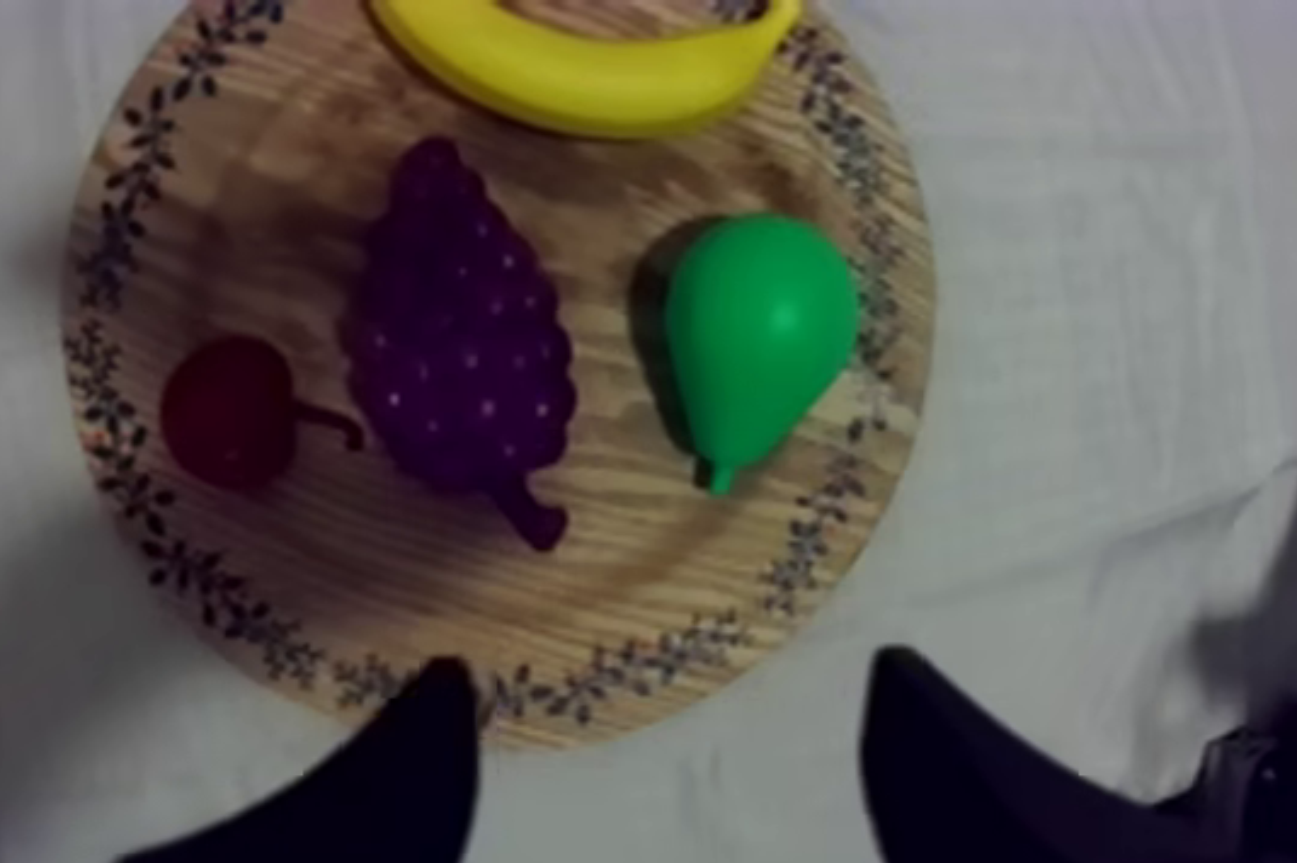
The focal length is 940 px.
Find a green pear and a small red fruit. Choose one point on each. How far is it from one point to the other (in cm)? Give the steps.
Green pear: at (760, 316), depth ≈ 28.7 cm
Small red fruit: at (226, 413), depth ≈ 27.2 cm
Gap in the image plane ≈ 16.9 cm
Depth gap = 28.7 − 27.2 = 1.5 cm
Straight-line distance = √(gap in the image plane² + depth gap²) = √(16.9² + 1.5²) = 17.0 cm
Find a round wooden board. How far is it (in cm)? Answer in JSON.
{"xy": [587, 558], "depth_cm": 34.7}
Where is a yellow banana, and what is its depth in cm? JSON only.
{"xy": [587, 64], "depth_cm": 28.7}
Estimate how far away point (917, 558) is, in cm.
37.9
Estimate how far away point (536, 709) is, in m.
0.341
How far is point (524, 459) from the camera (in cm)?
29.2
